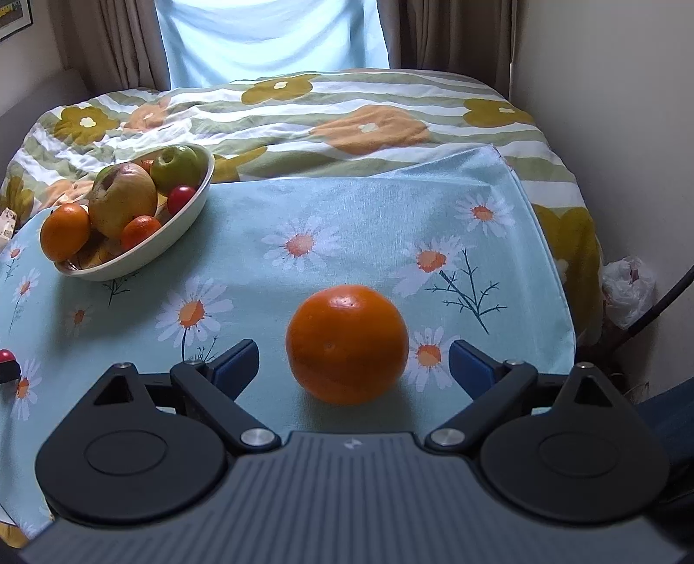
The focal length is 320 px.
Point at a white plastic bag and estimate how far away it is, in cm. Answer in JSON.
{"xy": [627, 291], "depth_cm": 46.8}
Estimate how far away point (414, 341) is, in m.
0.18
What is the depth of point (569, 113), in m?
0.70
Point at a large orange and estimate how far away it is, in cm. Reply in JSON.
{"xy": [347, 344], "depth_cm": 13.0}
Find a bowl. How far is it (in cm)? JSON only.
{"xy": [174, 234], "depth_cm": 23.1}
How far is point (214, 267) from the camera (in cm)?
23.2
